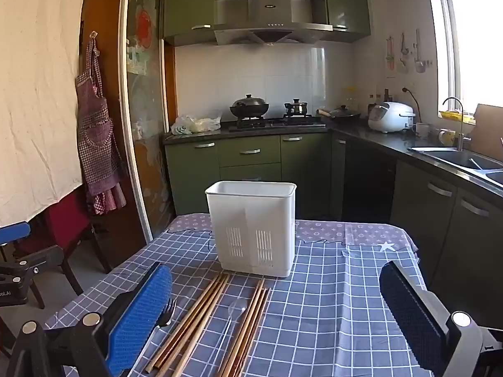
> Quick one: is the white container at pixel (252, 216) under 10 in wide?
yes
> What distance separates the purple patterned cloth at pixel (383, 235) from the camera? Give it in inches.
21.4 in
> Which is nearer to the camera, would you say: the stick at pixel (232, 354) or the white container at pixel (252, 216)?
the stick
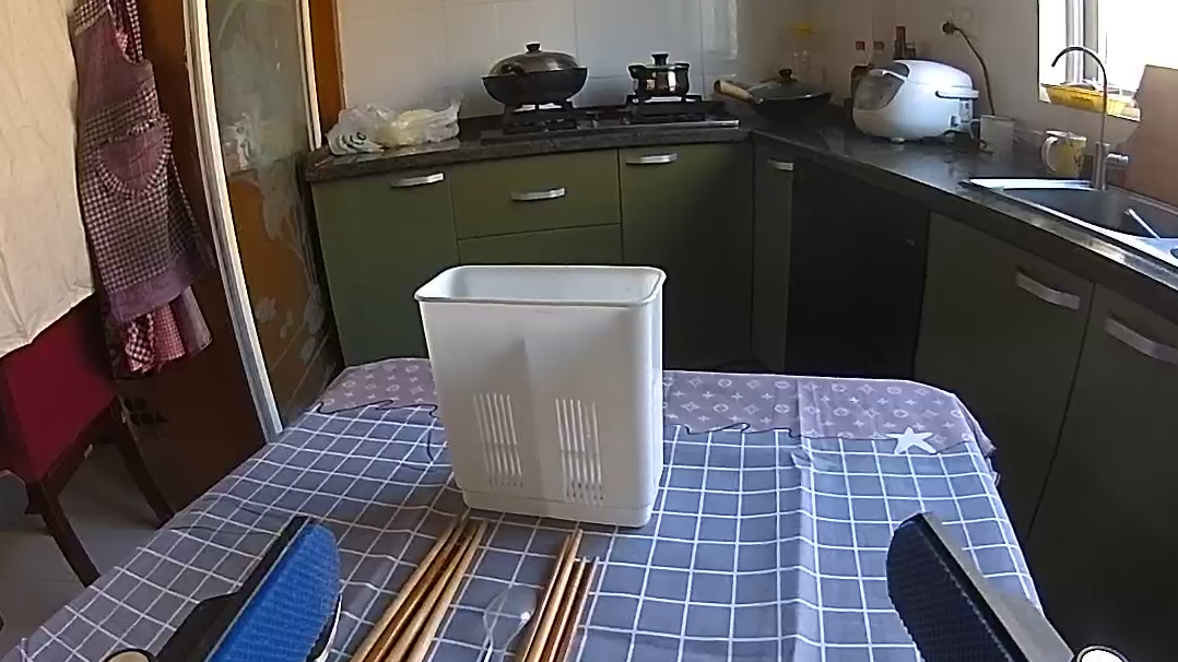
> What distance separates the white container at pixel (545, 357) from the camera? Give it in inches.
15.1 in
